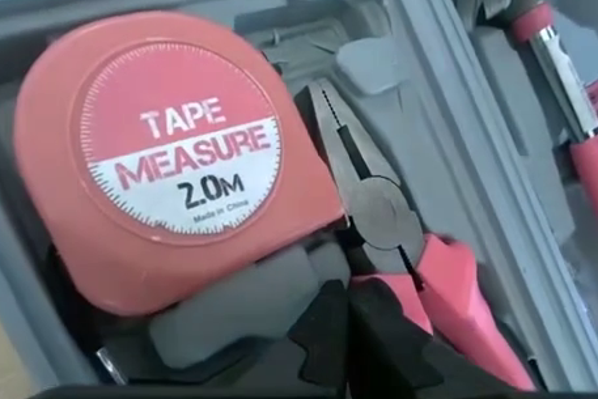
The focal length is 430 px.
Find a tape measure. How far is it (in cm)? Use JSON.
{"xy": [174, 170], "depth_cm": 8.5}
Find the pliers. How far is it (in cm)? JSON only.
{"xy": [398, 255], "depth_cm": 11.3}
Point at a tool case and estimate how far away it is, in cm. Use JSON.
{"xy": [453, 101], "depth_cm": 12.7}
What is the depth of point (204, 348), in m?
0.090
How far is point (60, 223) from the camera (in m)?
0.078
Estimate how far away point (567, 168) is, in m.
0.162
